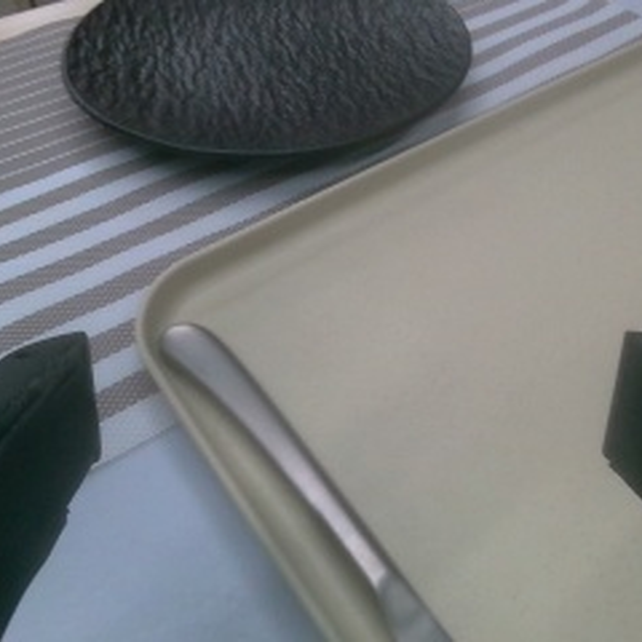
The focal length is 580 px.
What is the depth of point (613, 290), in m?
0.217
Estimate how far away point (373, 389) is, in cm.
19.1
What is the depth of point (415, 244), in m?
0.231
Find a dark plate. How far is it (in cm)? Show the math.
Position in the image: (218, 76)
Edges: (65, 77), (464, 77)
Size in pixels = 464 − 65 = 399 px
Real size ≈ 18.9 cm
Depth = focal length × real size ÷ size in pixels = 580 × 18.9 ÷ 399 = 27.5 cm
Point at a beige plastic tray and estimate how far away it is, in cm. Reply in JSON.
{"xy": [640, 204], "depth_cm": 24.5}
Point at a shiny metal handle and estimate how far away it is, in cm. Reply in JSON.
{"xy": [193, 351], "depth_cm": 19.9}
